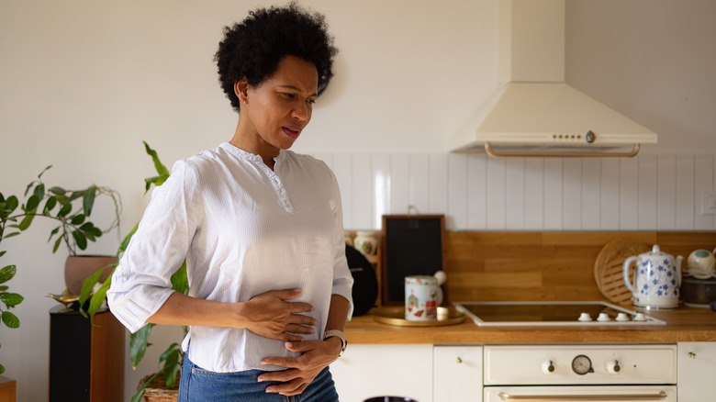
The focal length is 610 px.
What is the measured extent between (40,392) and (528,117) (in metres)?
2.08

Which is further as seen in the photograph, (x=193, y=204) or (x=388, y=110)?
(x=388, y=110)

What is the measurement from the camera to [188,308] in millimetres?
948

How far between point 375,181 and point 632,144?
1009 mm

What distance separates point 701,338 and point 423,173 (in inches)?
43.9

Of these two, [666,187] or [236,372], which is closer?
[236,372]

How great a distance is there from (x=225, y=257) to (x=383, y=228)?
147cm

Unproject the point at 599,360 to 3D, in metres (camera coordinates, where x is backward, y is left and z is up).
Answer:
(-1.89, -0.74, -0.49)

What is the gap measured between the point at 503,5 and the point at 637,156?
32.6 inches

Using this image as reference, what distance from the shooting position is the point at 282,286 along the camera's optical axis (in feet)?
3.30

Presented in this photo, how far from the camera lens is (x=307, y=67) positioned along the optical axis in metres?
1.08

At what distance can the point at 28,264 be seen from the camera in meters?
2.36

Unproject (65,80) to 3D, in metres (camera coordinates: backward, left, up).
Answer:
(-2.39, 1.14, 0.47)

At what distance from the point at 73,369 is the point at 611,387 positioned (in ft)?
5.57

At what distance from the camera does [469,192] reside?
97.6 inches

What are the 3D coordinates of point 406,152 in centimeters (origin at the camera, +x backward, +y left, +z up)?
(-247, -19, 19)

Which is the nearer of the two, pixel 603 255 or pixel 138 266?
pixel 138 266

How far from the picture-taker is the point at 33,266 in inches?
93.0

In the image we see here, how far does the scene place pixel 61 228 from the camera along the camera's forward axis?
7.76ft

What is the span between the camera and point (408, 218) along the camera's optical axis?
2.42 metres

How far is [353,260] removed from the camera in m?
2.20
